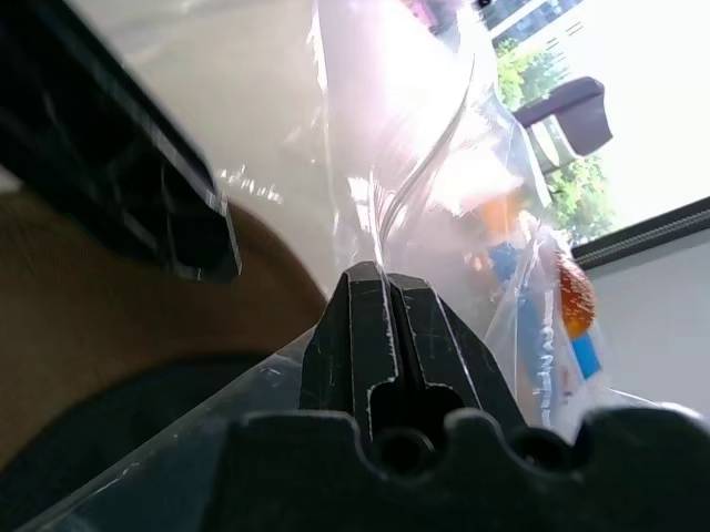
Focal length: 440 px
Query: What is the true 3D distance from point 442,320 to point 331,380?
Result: That's roughly 24 mm.
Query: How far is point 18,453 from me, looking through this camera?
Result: That's 109 mm.
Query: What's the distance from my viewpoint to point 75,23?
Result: It's roughly 79 mm from the lens.
